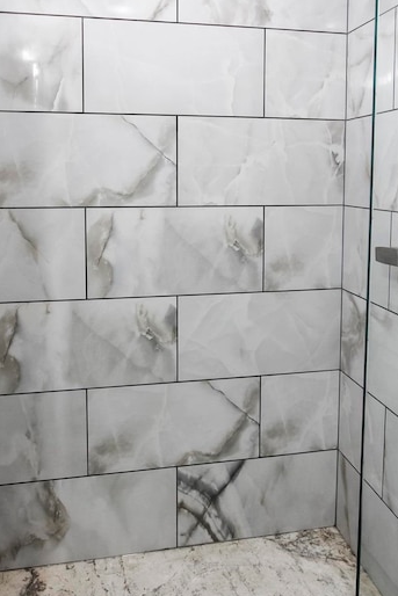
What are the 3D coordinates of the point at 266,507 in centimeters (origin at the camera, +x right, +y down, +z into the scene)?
(23, 69, 190)

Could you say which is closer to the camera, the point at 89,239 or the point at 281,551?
the point at 89,239

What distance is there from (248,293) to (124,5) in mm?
976

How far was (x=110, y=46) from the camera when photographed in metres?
1.44

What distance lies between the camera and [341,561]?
1828mm

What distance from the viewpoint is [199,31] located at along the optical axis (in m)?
1.48

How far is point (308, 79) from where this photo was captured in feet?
5.20

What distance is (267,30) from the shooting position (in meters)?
1.52

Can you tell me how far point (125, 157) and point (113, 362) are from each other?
638 millimetres

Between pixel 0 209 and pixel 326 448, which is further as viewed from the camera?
pixel 326 448

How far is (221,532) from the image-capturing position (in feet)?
6.18

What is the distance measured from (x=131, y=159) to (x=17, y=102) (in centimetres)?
36

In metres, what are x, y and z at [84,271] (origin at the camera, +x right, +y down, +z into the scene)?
(-0.35, -0.09, 1.58)

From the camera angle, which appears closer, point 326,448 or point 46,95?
point 46,95

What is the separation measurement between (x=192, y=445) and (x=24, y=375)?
580 millimetres

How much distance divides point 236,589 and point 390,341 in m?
1.10

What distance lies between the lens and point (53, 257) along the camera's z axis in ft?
5.11

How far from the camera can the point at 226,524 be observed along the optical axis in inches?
74.1

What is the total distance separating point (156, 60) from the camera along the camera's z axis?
1472 mm

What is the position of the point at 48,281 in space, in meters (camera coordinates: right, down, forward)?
(-0.45, -0.06, 1.57)

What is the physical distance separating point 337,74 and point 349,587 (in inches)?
62.6
